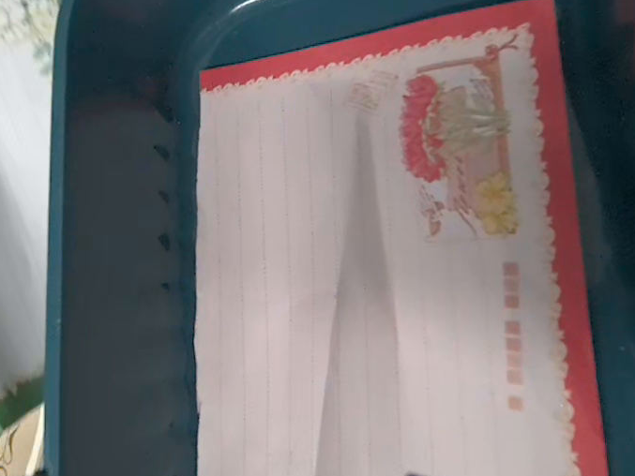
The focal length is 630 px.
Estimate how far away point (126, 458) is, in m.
0.183
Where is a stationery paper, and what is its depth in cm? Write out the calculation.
Location: (392, 310)
Opposite edges: (197, 376), (588, 332)
Span in pixels = √((588 − 197)² + (376 − 332)²) = 393 px
True span ≈ 12.2 cm
Distance = focal length × true span ÷ span in pixels = 630 × 12.2 ÷ 393 = 19.6 cm
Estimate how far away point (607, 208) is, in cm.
18.2
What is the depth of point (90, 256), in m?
0.185
